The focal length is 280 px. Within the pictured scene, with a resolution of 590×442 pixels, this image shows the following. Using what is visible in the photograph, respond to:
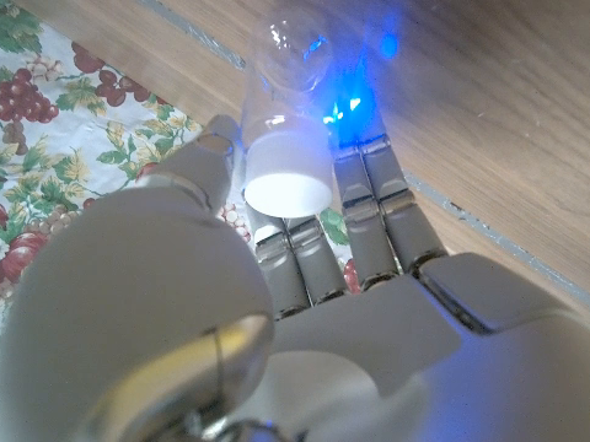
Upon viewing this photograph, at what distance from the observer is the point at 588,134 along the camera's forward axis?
0.326ft

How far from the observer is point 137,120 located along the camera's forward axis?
487mm

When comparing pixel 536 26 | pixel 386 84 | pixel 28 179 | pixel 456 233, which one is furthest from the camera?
pixel 28 179

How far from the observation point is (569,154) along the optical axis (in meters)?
0.111

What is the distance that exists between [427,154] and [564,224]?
0.300ft

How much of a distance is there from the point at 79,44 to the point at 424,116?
578 millimetres

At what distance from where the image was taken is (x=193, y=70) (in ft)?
0.967

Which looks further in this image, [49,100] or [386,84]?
[49,100]

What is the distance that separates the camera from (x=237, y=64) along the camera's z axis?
0.745ft

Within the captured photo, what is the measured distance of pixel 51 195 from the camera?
0.471 meters

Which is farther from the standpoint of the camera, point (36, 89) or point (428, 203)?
point (36, 89)

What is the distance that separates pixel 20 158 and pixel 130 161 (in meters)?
0.156

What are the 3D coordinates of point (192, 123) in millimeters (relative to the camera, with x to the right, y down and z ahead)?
(-168, -150, 490)

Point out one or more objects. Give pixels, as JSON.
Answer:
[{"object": "bottle", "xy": [285, 135]}]

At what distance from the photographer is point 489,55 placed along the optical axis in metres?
0.099

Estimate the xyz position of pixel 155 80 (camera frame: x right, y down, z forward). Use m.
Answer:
(-0.190, -0.180, 0.414)

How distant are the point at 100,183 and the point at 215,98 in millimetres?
267

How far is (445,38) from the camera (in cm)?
10.4
